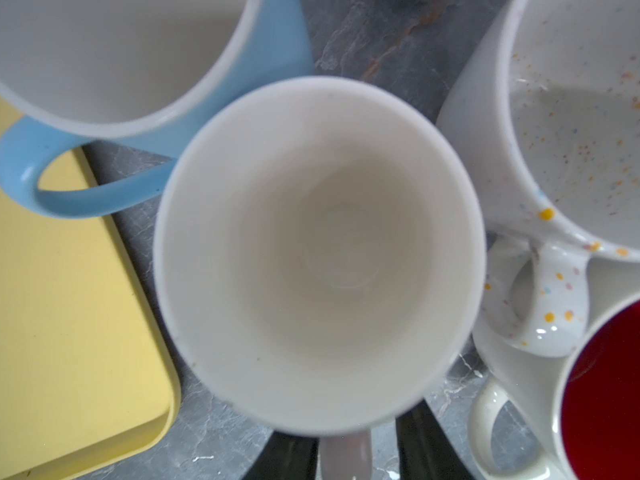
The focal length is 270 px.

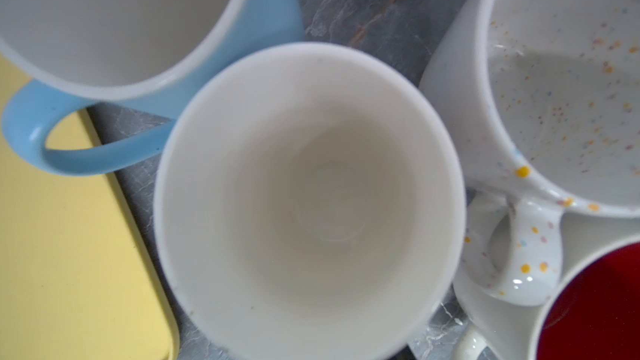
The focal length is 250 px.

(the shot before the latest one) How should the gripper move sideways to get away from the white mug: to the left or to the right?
left
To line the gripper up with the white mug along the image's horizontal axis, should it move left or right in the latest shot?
right
